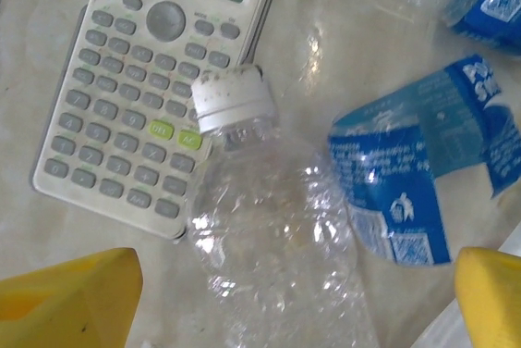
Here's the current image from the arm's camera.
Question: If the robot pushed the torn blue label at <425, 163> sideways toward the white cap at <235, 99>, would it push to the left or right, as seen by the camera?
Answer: Left.

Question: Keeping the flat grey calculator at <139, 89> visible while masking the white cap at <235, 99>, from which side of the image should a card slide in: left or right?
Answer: Right.

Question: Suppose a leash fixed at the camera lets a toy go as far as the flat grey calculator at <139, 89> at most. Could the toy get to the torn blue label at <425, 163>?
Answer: Yes.

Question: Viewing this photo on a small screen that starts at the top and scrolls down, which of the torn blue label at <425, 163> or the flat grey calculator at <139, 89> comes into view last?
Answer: The torn blue label.

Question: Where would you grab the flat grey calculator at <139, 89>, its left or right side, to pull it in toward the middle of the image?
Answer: Right.

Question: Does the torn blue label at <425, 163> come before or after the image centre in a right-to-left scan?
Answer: Before.

